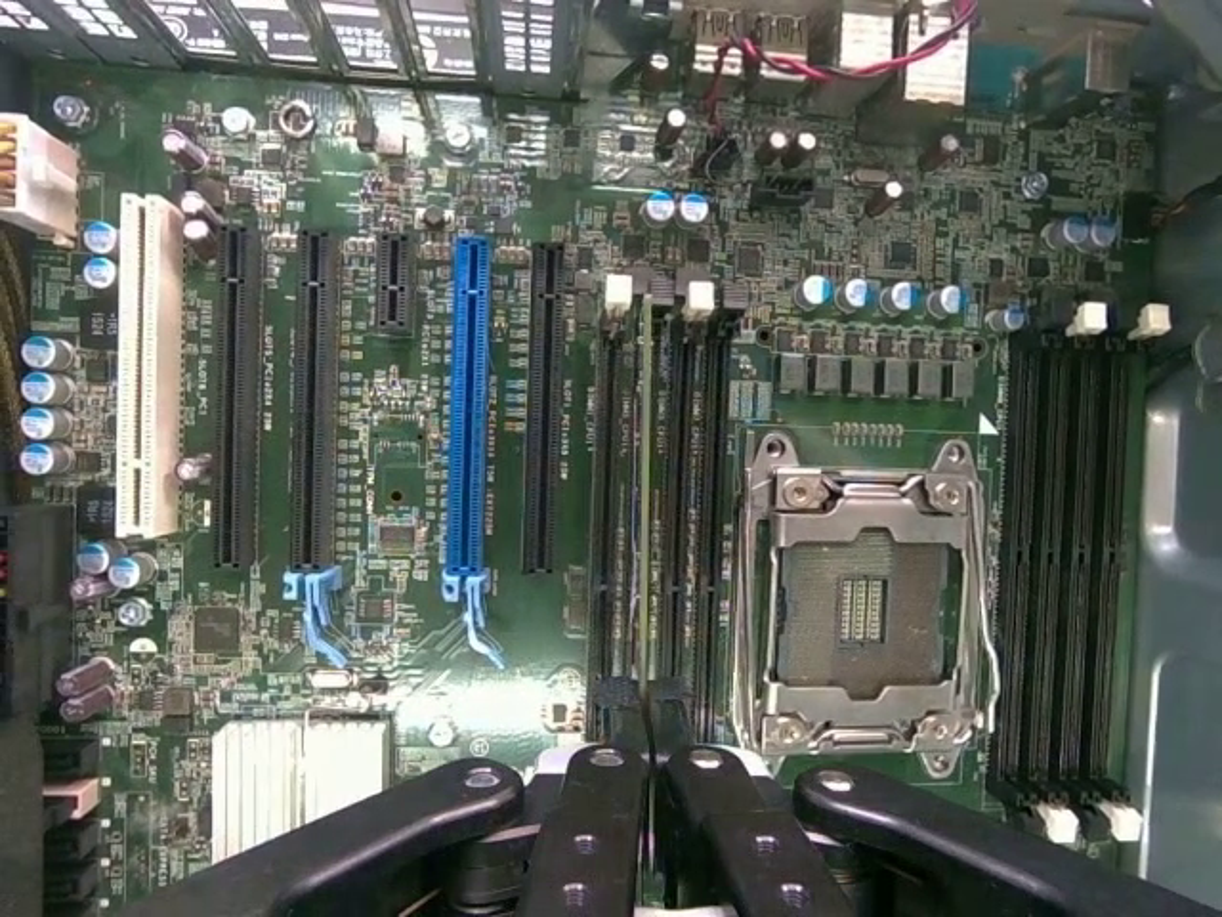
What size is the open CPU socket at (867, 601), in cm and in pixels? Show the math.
Real span ≈ 8.4 cm
Edge pixels: (861, 752), (873, 469)
Span in pixels = √((873 - 861)² + (752 - 469)²) = 283 px
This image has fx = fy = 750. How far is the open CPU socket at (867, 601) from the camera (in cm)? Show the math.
Distance from the camera = focal length × real span / span in pixels = 750 × 8.4 / 283 = 22.3 cm
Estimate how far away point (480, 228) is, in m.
0.209
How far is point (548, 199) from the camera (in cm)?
21.1
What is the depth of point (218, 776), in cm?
19.8
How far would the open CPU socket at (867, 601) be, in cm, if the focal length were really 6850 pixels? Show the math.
Distance from the camera = focal length × real span / span in pixels = 6850 × 8.4 / 283 = 203.3 cm
